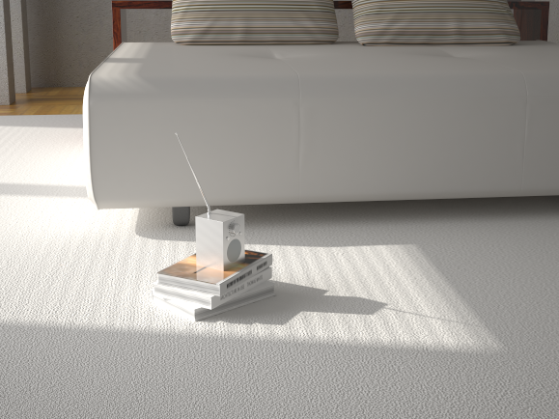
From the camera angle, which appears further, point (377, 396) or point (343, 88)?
point (343, 88)

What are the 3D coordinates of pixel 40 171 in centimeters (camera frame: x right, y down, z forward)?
(-104, -17, 374)

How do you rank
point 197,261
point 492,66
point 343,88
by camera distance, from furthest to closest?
1. point 492,66
2. point 343,88
3. point 197,261

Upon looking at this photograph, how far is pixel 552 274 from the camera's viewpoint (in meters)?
2.43

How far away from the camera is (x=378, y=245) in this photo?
270cm

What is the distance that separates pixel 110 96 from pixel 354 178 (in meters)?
0.84

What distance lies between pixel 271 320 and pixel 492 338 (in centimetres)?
53

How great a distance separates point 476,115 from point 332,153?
502 mm

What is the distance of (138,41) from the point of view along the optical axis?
6535 millimetres

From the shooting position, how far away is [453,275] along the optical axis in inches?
95.6

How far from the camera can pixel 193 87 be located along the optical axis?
8.94 ft

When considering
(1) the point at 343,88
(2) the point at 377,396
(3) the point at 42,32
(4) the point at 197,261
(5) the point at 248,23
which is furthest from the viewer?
(3) the point at 42,32

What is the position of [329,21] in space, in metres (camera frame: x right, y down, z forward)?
(0.24, -0.89, 3.99)

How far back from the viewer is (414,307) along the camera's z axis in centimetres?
220

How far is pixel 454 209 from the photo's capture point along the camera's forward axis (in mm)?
3105

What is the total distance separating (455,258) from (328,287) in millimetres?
463

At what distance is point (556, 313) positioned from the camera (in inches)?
84.9

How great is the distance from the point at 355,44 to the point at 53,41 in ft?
10.7

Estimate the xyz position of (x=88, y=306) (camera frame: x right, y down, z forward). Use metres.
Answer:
(-0.49, 0.25, 2.22)

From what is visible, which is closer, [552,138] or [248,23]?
[552,138]

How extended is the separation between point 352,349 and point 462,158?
1.12 m

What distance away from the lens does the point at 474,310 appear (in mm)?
2179

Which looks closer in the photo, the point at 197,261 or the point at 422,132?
the point at 197,261
